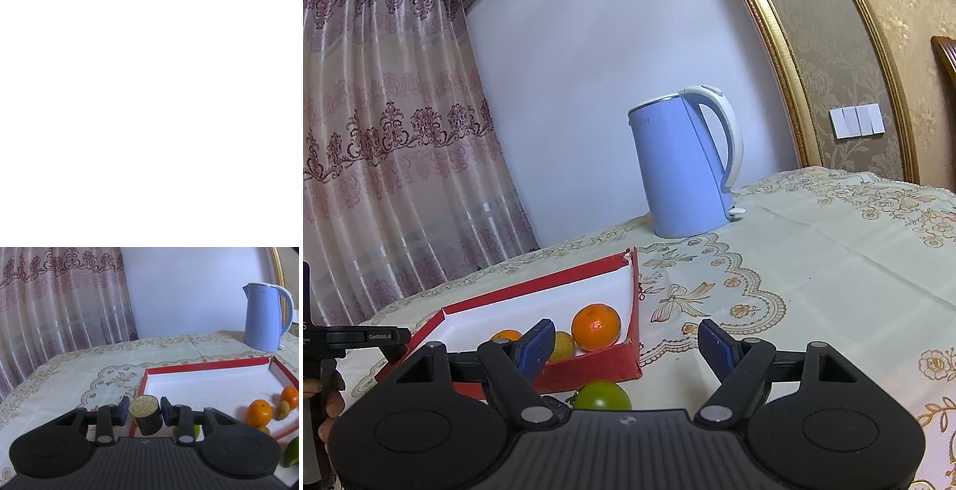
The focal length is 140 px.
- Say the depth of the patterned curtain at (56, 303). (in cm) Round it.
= 67
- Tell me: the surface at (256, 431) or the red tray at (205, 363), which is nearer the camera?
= surface at (256, 431)
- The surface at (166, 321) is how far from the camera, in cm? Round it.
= 112
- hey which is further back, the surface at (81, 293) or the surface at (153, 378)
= surface at (81, 293)
